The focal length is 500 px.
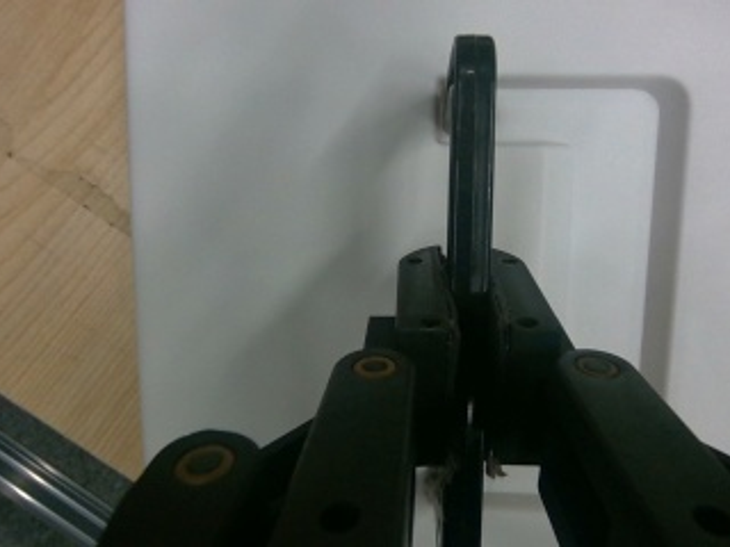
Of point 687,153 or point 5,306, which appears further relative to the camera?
point 5,306

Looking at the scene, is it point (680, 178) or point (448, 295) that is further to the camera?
point (680, 178)

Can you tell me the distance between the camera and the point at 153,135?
0.577 ft

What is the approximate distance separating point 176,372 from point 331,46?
127mm

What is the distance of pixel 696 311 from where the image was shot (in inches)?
6.35

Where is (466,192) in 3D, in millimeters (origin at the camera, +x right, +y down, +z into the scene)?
(18, -14, 85)

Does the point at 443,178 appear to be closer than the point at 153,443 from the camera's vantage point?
Yes

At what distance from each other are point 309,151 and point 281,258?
0.04 m

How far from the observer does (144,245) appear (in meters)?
0.18

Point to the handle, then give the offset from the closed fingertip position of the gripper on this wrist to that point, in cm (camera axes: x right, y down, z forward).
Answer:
[471,160], offset (-0.2, -2.7, -2.8)

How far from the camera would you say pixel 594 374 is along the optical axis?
7.0 centimetres

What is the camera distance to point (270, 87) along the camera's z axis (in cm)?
16.9

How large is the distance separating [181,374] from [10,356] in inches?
2.51

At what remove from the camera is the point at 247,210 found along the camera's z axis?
176 millimetres

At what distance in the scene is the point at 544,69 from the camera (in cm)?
15.8

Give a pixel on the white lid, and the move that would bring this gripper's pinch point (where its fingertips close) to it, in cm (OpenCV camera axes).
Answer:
(272, 229), offset (-5.2, -2.3, 6.3)

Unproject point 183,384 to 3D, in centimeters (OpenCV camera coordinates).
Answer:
(-6.5, 4.0, 18.6)

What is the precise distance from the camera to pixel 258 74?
0.17m

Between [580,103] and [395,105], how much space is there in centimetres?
6.1
